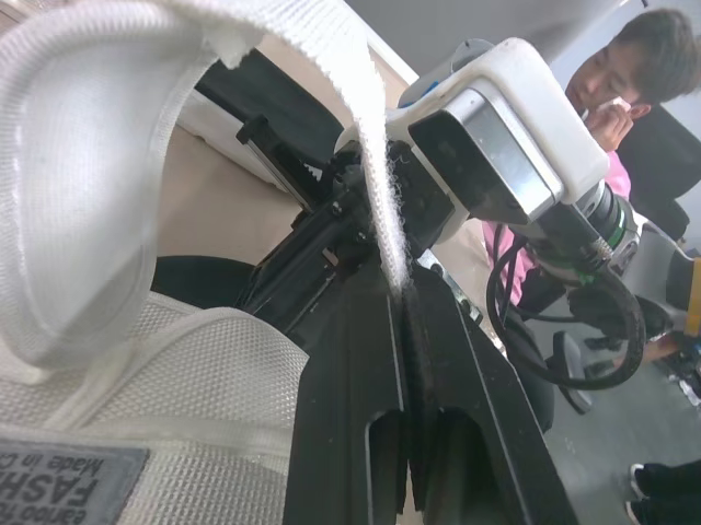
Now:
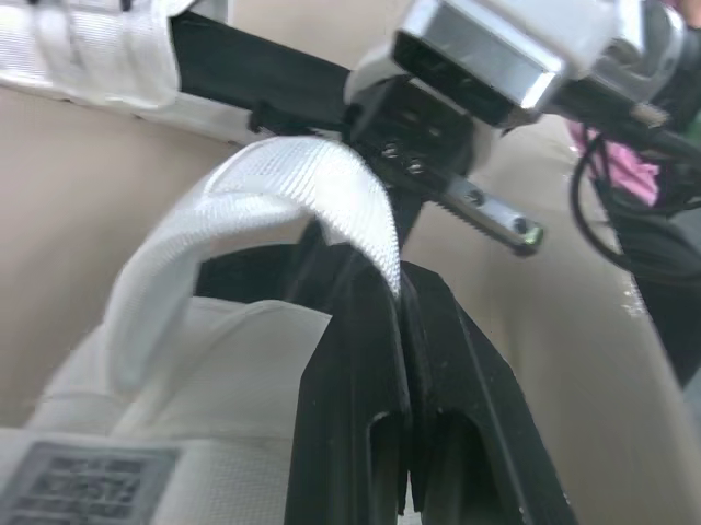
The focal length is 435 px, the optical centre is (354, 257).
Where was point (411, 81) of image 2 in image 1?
[412, 150]
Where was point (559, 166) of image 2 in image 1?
[470, 255]
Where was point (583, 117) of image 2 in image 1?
[548, 234]
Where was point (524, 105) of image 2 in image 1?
[524, 209]
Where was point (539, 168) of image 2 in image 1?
[456, 253]
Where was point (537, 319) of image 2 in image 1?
hidden
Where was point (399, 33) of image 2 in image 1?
[440, 114]
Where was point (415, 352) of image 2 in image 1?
on the gripper
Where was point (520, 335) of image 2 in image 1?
hidden
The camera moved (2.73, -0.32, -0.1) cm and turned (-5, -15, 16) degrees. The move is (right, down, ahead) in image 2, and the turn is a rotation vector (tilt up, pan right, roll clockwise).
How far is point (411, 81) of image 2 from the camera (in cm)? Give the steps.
Same point in image 1: (412, 150)
Lens distortion: small
Without the rotation = (412, 150) rotated by (5, 15, -16) degrees = (495, 71)
Parallax in x = 495 - 411 = 84 px
Pixels from centre = 495 - 354 = 141 px
Depth = (focal length · move right - pixels from centre · move ahead) / parallax = (435 · 2.73 - 141 · (-0.1)) / 84 = (1187.55 - (-14.1)) / 84 = 1201.65 / 84 = 14.3 cm
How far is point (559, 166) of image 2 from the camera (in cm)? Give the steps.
Same point in image 1: (470, 255)
Lens distortion: small
Without the rotation = (470, 255) rotated by (5, 15, -16) degrees = (593, 162)
Parallax in x = 593 - 559 = 34 px
Pixels from centre = 593 - 354 = 239 px
Depth = (focal length · move right - pixels from centre · move ahead) / parallax = (435 · 2.73 - 239 · (-0.1)) / 34 = (1187.55 - (-23.9)) / 34 = 1211.45 / 34 = 35.6 cm
